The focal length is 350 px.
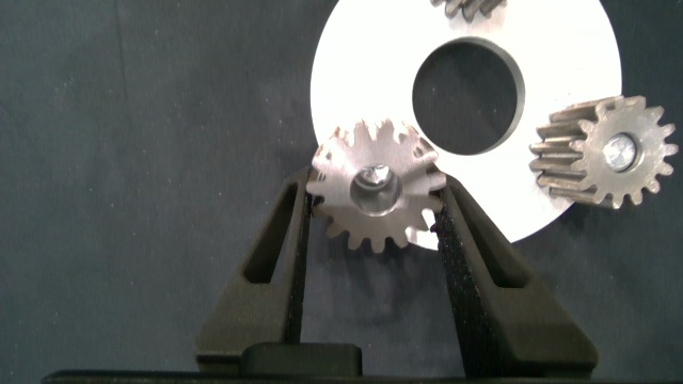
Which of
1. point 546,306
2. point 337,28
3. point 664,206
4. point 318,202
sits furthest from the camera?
point 664,206

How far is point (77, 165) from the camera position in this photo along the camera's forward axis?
0.497 feet

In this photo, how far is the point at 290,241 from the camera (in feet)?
0.286

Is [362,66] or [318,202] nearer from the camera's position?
[318,202]

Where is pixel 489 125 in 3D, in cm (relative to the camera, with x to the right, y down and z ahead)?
(6.8, -3.0, 15.8)

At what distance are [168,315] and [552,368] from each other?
157 mm

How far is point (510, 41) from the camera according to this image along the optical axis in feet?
0.484

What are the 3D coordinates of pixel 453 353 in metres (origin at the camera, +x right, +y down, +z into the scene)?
(0.055, 0.081, 0.171)

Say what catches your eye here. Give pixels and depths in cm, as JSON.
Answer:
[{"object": "small silver toothed metal gear", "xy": [375, 186], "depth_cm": 11.4}]

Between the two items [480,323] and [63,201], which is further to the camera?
[63,201]

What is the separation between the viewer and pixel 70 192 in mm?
153

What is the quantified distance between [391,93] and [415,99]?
13 mm

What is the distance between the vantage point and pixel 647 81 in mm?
159

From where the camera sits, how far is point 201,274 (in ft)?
0.524

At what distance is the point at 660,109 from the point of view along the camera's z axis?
0.126 metres

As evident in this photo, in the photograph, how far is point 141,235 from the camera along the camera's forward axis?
0.156 metres

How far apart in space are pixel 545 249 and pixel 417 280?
64 millimetres

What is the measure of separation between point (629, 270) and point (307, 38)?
191mm
